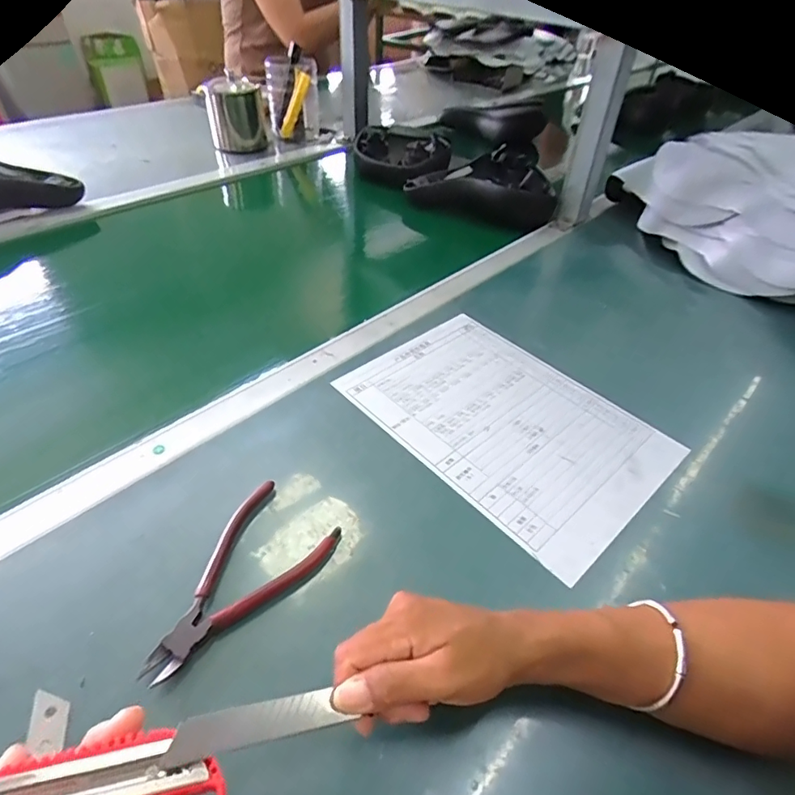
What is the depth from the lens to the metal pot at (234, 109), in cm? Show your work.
Edge pixels: (226, 74), (227, 153)
Real size across the line of sight ~ 16.3 cm
Size in the image = sqrt((227 - 226)**2 + (153 - 74)**2) = 79 px
Focal length ~ 500 px
Depth = focal length * real size / size in the image = 500 * 16.3 / 79 = 103.2 cm
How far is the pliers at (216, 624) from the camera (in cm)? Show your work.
Edge pixels: (273, 482), (137, 679)
Real size across the line of sight ~ 16.9 cm
Size in the image = sqrt((273 - 137)**2 + (679 - 482)**2) = 239 px
Depth = focal length * real size / size in the image = 500 * 16.9 / 239 = 35.4 cm
